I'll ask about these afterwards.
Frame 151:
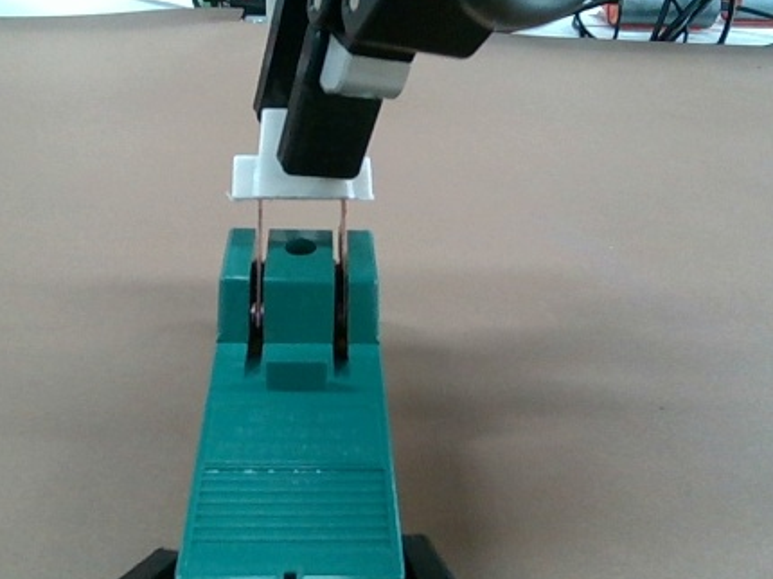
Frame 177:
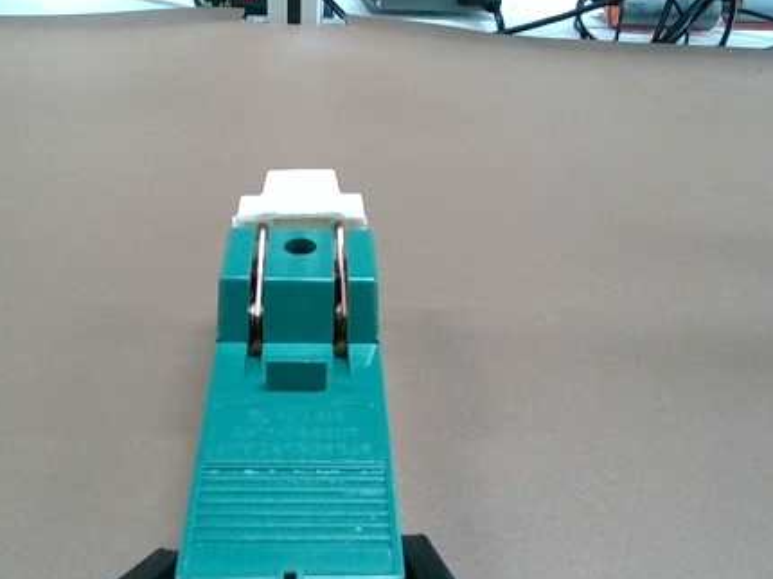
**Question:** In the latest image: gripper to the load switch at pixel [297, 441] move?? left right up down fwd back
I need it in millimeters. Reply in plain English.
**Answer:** Shift 2 millimeters to the right, 33 millimeters up and 9 millimeters back.

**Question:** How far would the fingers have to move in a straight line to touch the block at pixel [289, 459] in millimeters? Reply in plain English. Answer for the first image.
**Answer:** About 34 millimeters straight-line.

